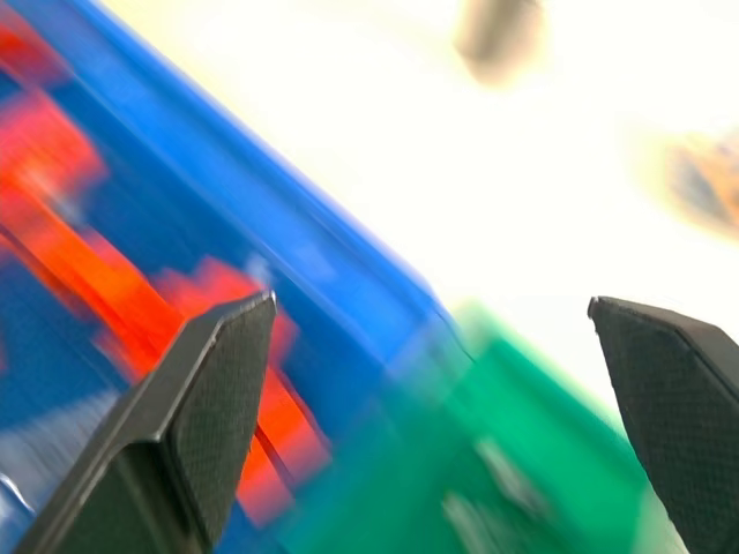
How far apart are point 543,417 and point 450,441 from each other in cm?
5.4

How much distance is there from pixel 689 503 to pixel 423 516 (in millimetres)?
150

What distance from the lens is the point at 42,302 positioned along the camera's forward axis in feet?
0.653

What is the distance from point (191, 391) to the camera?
6.2cm

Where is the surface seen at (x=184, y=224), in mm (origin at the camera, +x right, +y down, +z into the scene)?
(-91, -27, 231)

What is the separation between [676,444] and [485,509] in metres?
0.158

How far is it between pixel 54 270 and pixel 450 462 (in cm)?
20.3

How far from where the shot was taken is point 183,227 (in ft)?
0.755

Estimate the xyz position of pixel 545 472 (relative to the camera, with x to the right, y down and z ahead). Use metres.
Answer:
(0.089, 0.096, 0.222)

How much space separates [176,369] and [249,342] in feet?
0.070

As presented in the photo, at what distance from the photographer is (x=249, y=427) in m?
0.082

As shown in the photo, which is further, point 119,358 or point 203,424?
point 119,358

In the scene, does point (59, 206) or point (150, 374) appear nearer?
point (150, 374)

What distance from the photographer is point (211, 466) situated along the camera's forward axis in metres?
0.066

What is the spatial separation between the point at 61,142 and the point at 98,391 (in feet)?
0.445

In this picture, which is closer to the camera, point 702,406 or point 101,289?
point 702,406

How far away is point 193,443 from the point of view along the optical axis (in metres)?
0.061

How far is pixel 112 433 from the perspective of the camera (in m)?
0.056

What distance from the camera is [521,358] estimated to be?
24.5 cm

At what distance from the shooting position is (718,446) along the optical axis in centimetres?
6.3

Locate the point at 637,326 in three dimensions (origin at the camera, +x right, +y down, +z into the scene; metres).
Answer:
(0.050, 0.009, 0.082)
